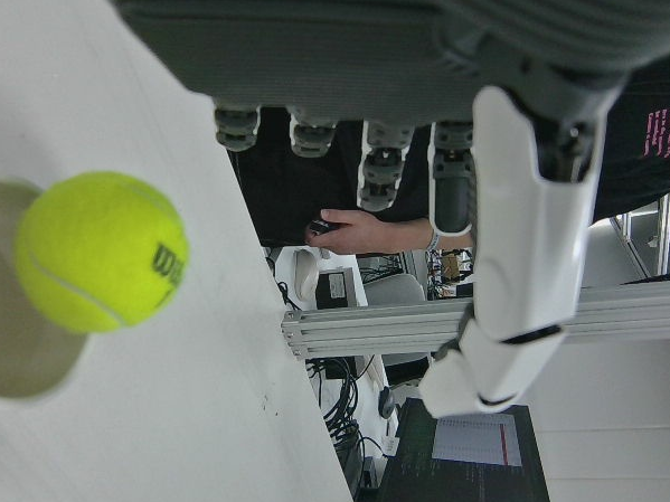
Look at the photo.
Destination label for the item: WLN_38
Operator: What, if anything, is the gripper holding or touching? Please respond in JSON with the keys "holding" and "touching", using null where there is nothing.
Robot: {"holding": null, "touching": null}
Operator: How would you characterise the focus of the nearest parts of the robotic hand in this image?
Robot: Slightly blurred.
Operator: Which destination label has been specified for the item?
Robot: The specified destination label is WLN_38.
Operator: So which is further, the ball at [101, 253] or the point at [105, 337]?
Robot: the point at [105, 337]
Operator: If I'm looking through this camera, how far away is the point at [224, 68] (meters)? Roughly is fine.
Robot: 0.09 meters
Operator: Give an estimate of the distance between the ball at [101, 253] and the point at [227, 444]. Answer in meters. Roughly is fine.
Robot: 0.38 meters
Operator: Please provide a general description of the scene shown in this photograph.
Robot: A robotic hand with white and dark grey segmented fingers extends over a white surface, on which a yellow-green ball is visible beside a rounded, pale object. In the background, a person in dark clothing stands near a metal frame, and there are cables and a dark screen. The view appears to be turned on its side.
